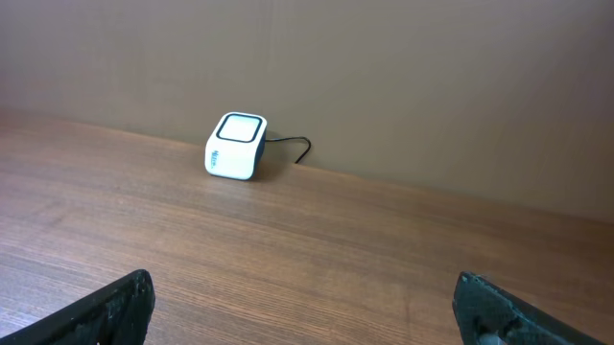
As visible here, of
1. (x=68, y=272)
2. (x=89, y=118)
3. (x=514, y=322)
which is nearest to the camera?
(x=514, y=322)

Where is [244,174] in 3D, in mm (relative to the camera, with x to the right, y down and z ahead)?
(-105, 6, 549)

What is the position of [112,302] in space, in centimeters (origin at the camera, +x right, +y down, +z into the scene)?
(-4.7, 3.2, 7.5)

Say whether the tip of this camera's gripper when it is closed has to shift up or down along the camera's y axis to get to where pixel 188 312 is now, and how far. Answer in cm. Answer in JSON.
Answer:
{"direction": "down", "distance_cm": 10.1}

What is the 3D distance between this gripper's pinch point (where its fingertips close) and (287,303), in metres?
0.25

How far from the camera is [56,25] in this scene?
0.65 m

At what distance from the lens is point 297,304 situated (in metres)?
0.32

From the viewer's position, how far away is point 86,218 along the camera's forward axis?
407mm

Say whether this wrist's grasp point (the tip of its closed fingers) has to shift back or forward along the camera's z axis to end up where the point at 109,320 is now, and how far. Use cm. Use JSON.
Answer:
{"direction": "back", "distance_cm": 2.1}

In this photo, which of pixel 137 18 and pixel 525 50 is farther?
pixel 137 18

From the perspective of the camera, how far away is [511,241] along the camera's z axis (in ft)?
1.58

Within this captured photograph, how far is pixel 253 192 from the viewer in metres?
0.52

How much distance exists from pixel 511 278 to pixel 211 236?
1.296ft

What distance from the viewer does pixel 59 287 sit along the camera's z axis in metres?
0.30

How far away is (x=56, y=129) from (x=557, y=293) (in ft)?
3.03

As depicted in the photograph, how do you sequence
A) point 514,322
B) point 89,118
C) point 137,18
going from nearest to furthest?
point 514,322 → point 137,18 → point 89,118

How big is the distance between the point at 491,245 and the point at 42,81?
3.188 feet

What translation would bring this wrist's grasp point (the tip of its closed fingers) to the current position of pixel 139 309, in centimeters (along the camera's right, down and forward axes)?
(-4.6, 0.4, -0.8)

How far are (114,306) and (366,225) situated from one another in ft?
1.40

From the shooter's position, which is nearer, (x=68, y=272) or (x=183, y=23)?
(x=68, y=272)

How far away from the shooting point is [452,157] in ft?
1.97

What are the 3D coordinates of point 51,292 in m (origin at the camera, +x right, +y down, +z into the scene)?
(-0.245, 0.118, 0.299)

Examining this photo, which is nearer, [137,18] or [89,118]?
[137,18]

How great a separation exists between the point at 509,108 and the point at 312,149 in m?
0.37

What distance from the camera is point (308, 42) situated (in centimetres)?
56.7

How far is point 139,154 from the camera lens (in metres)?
0.60

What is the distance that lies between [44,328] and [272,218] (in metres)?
0.40
